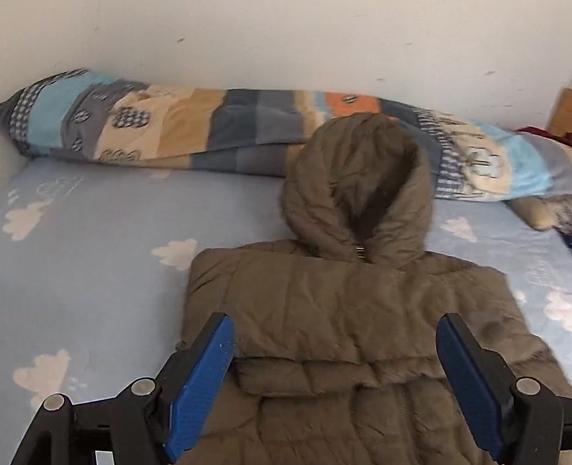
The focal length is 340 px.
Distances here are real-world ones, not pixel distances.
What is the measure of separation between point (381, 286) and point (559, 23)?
54.11 inches

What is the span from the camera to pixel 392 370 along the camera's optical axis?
1.067ft

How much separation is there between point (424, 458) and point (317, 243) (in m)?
0.33

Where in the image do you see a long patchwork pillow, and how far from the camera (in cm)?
(206,131), 72.0 cm

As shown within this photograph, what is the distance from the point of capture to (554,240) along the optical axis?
0.66 meters

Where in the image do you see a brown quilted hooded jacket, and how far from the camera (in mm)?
[356, 318], 342 mm

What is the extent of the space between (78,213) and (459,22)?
125.7 cm

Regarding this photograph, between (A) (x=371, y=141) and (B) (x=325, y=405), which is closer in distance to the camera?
(B) (x=325, y=405)

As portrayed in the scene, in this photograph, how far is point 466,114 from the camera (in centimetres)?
112.3

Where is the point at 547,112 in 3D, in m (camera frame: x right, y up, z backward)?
(1.099, 0.523, -1.069)

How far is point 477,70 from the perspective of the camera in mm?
1009

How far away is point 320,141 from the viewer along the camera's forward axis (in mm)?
589

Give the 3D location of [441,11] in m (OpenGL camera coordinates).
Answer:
(0.505, 0.762, -0.893)

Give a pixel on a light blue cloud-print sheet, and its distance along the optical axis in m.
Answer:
(63,279), 0.428 m

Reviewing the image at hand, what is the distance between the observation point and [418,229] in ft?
1.74

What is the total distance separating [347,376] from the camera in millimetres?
317

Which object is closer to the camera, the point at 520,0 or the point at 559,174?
the point at 559,174

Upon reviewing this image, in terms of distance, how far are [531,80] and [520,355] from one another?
121.9 centimetres

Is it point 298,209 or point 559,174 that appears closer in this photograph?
point 298,209

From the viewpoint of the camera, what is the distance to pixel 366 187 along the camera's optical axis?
60.7 centimetres
